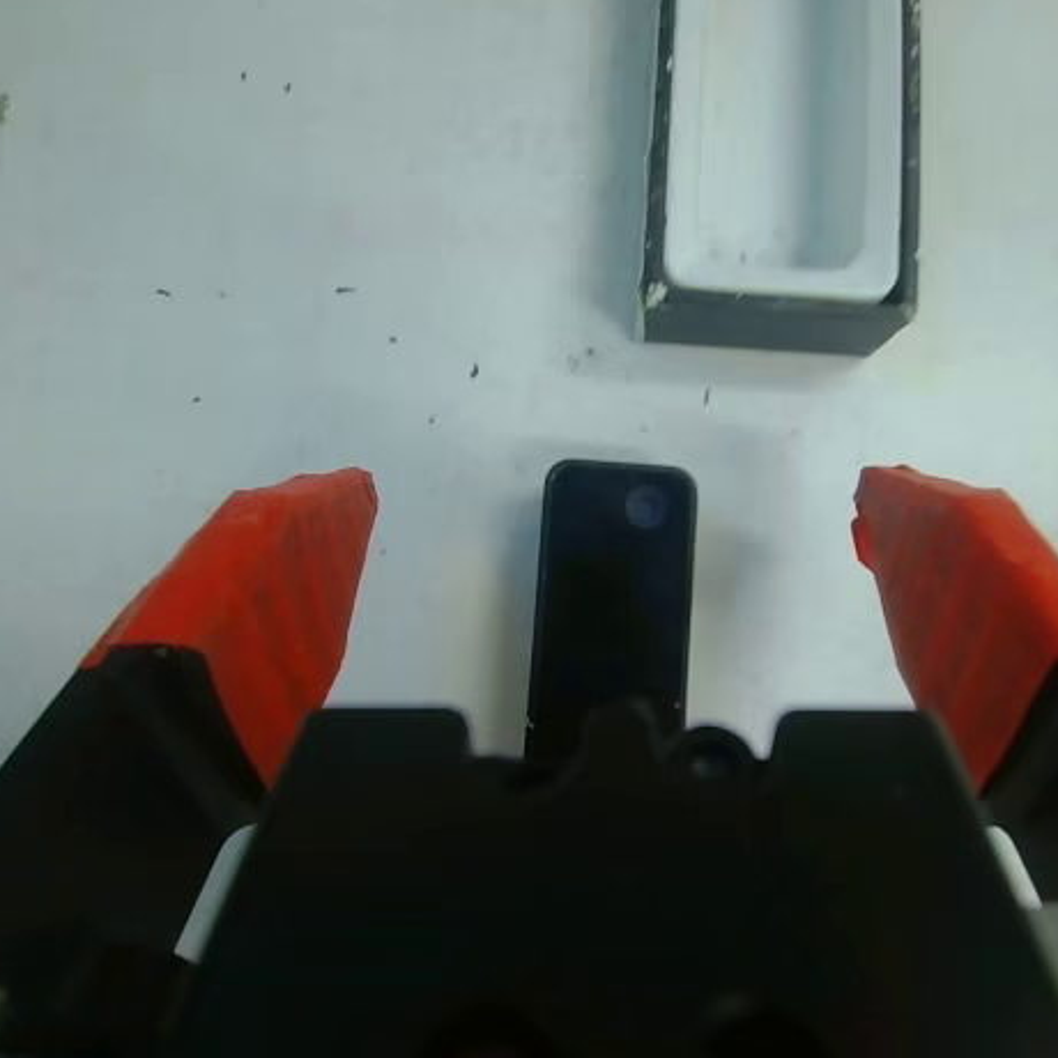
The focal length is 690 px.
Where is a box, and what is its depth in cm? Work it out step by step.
Position in the image: (771, 316)
Endpoints: (649, 153), (918, 155)
Size in pixels = sqrt((918 - 649)^2 + (155 - 153)^2) = 269 px
Physical size: about 4.7 cm
Distance from the camera = focal length * physical size / size in pixels = 690 * 4.7 / 269 = 12.1 cm
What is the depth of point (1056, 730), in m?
0.074
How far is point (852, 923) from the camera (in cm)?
4.6
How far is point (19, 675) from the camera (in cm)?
12.9
